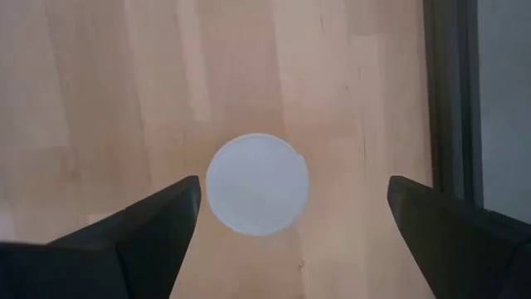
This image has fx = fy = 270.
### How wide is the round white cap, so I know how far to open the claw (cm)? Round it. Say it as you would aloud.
Four centimetres

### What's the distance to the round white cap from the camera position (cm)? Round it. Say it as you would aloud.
Eleven centimetres

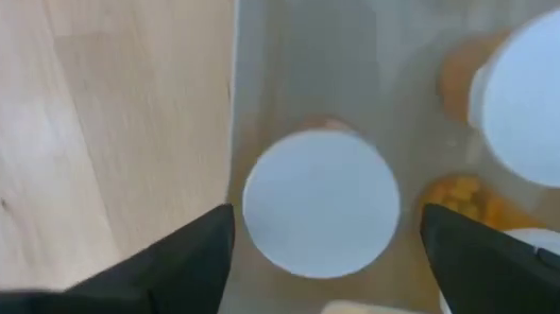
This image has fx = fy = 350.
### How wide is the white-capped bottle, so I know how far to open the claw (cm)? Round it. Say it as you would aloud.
Four centimetres

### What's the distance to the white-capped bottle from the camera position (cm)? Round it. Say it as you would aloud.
Nine centimetres

